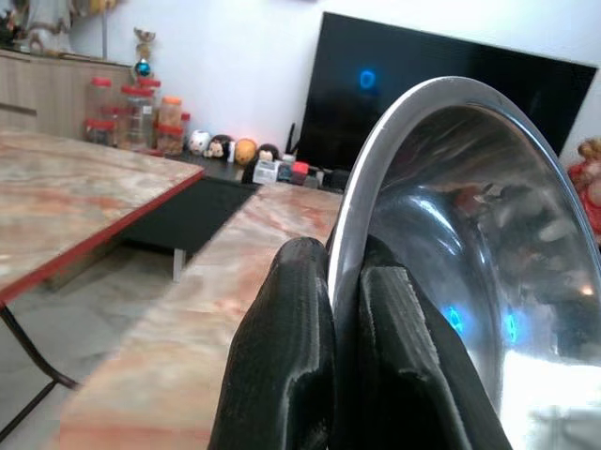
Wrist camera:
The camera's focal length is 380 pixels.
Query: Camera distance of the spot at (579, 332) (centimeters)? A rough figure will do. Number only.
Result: 17
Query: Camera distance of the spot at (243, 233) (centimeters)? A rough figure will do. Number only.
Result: 61
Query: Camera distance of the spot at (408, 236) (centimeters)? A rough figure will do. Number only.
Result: 16
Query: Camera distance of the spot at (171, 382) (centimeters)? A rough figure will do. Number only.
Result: 31
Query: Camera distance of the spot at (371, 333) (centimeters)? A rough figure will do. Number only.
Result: 6
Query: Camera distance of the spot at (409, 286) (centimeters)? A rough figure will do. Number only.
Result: 7
